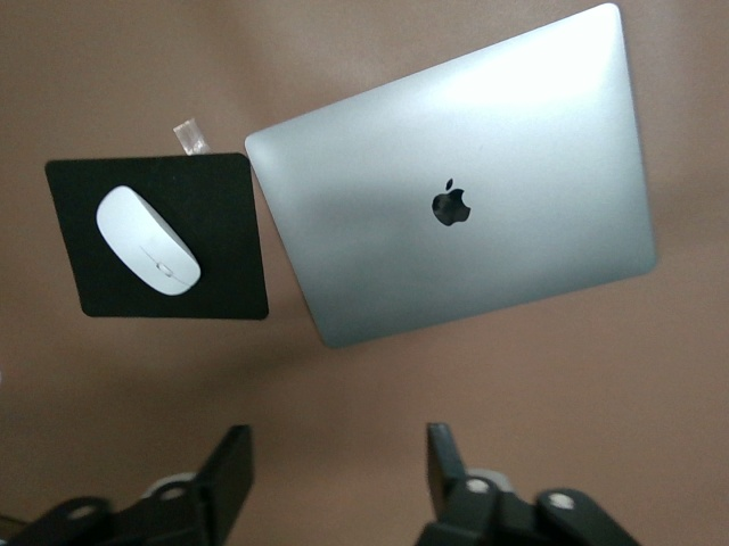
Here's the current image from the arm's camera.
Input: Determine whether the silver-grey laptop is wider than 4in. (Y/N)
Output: Y
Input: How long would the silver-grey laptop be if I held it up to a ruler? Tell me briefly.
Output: Best guess, 12.0in.
